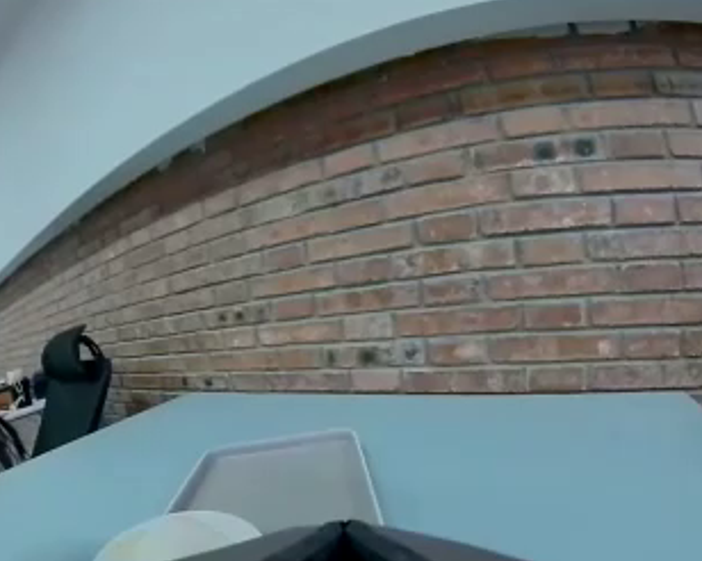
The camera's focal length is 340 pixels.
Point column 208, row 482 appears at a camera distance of 14.9 in.
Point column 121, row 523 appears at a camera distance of 12.3 in.
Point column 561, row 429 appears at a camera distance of 16.7 in.
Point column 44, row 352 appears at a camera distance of 36.9 in.
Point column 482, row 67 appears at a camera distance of 24.0 in.
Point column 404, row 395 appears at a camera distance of 26.7 in.
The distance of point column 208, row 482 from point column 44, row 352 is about 40.8 in.
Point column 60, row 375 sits 34.9 in from the camera.
